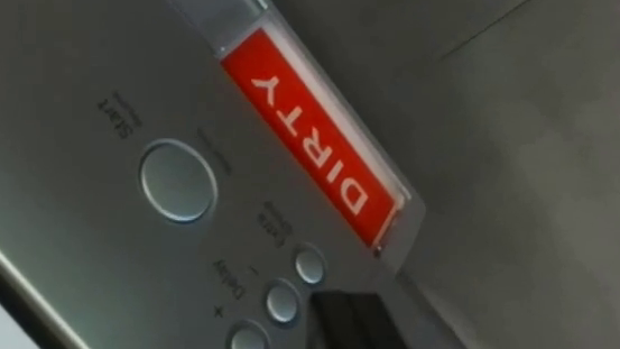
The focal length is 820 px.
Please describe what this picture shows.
The picture shows a tilted view of a grey appliance control panel with round silver buttons and a red sign attached along its edge, against a grey surface.
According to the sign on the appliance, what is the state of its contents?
Dirty.
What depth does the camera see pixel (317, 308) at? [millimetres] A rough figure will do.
160 millimeters
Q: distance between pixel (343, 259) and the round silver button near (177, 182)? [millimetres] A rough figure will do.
57 millimeters
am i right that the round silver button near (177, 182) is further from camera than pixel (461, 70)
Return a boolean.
False
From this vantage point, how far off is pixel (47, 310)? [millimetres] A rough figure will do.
169 millimeters
